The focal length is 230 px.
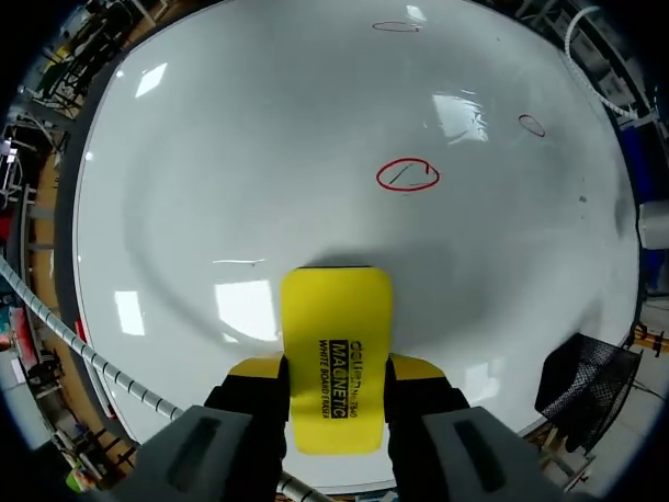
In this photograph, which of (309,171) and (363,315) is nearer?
(363,315)

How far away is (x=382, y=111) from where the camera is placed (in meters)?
0.131

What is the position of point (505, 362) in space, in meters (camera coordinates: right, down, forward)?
(0.132, 0.085, 0.127)

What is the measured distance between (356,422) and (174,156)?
0.679 feet

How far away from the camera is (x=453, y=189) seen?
0.425 ft

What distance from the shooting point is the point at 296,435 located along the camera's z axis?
89 millimetres

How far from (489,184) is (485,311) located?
87 millimetres

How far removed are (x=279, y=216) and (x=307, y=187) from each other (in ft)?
0.077

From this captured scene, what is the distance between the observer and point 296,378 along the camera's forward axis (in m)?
0.089

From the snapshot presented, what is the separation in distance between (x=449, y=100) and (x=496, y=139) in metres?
0.047

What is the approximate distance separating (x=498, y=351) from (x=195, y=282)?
219mm

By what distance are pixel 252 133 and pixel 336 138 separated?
0.056 meters

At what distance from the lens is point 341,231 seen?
0.130 metres

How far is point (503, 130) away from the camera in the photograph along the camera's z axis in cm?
12.9

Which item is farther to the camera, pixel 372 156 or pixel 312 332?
pixel 372 156

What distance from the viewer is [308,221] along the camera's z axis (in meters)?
0.131

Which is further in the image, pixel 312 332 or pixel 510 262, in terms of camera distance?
pixel 510 262

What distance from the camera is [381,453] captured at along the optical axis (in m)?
0.122

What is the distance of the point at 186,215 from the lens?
5.19 inches

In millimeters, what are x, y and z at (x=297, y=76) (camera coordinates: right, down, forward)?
(-27, -129, 133)

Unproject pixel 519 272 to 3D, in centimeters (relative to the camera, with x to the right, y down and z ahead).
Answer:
(13.4, 1.5, 12.8)
